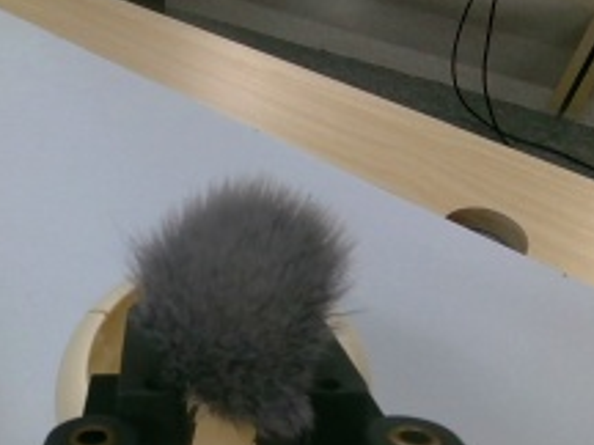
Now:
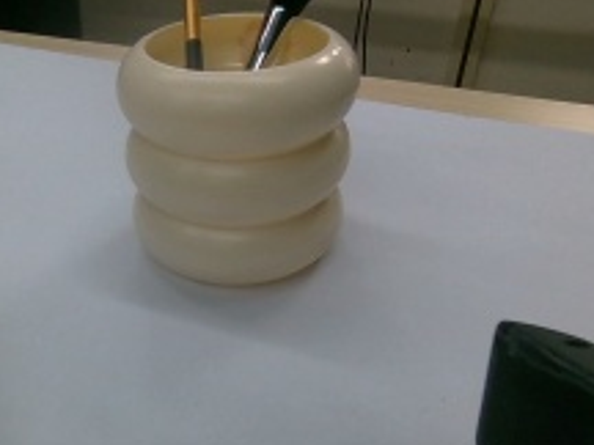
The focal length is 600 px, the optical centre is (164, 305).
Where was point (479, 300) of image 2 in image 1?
out of view
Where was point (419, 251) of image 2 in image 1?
out of view
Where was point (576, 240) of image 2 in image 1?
out of view
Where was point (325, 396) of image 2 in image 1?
out of view
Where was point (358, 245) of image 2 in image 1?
out of view
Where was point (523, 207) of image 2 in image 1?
out of view
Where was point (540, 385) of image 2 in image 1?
on the gripper
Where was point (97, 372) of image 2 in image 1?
out of view
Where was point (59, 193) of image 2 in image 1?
[38, 341]
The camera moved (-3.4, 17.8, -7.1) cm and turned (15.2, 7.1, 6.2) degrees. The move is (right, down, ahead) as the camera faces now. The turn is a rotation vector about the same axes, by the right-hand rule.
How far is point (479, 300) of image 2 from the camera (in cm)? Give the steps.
Match in image 1: out of view, so can't triangulate
Depth ≈ 26.2 cm
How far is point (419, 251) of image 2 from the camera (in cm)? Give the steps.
Match in image 1: out of view, so can't triangulate
Depth ≈ 29.3 cm
